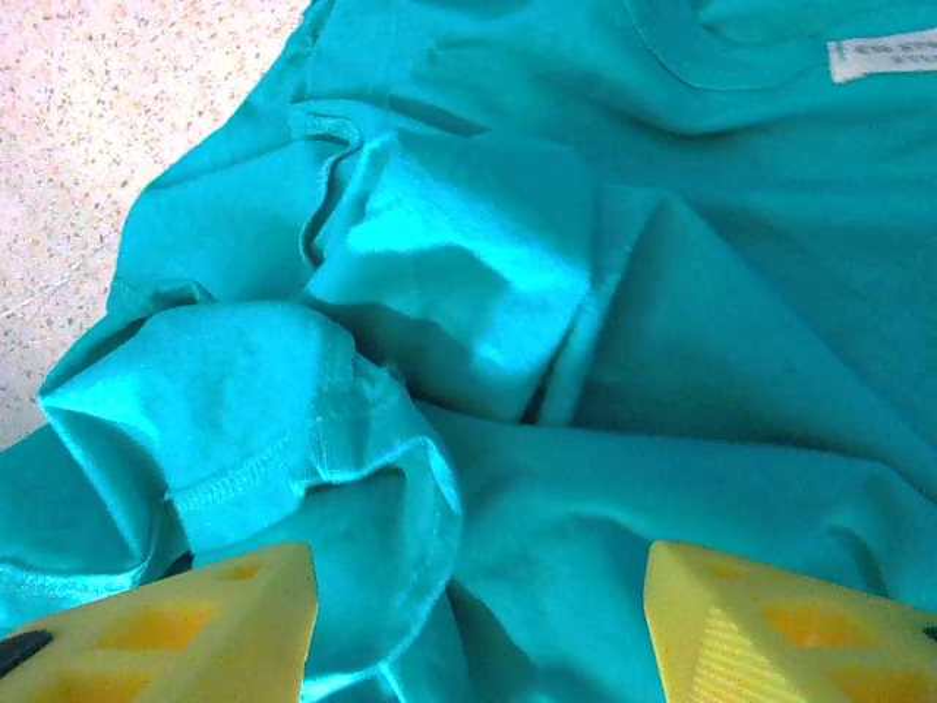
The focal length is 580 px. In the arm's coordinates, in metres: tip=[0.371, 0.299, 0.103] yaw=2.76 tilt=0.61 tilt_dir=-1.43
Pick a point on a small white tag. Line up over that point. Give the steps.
Small white tag: at (909, 51)
Going straight down, the gripper lands at: (563, 495)
Offset right in the image: about 0.086 m
Offset up in the image: about 0.108 m
Image right, in the arm's axes = (cos(yaw), sin(yaw)) = (cos(2.76), sin(2.76)) = (-0.928, 0.372)
Image up, in the arm's axes = (-sin(yaw), cos(yaw)) = (-0.372, -0.928)
Move = offset right * image right + offset up * image up = 0.086 * (-0.928, 0.372) + 0.108 * (-0.372, -0.928) = (-0.120, -0.068) m
Goal = tip + move = (0.371, 0.299) + (-0.120, -0.068) = (0.251, 0.231) m
Length of the move = sqrt((-0.120)^2 + (-0.068)^2) = 0.138 m
Lined up before moving (within 0.02 m)? 0.138 >= 0.02, so no
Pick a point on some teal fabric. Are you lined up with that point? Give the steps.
Teal fabric: at (524, 292)
Going straight down, the gripper lands at: (563, 495)
Offset right in the image: about 0.003 m
Offset up in the image: about 0.049 m
Image right, in the arm's axes = (cos(yaw), sin(yaw)) = (cos(2.76), sin(2.76)) = (-0.928, 0.372)
Image up, in the arm's axes = (-sin(yaw), cos(yaw)) = (-0.372, -0.928)
Move = offset right * image right + offset up * image up = 0.003 * (-0.928, 0.372) + 0.049 * (-0.372, -0.928) = (-0.021, -0.044) m
Goal = tip + move = (0.371, 0.299) + (-0.021, -0.044) = (0.350, 0.255) m
Length of the move = sqrt((-0.021)^2 + (-0.044)^2) = 0.049 m
Lined up (within 0.02 m)? 0.049 >= 0.02, so no
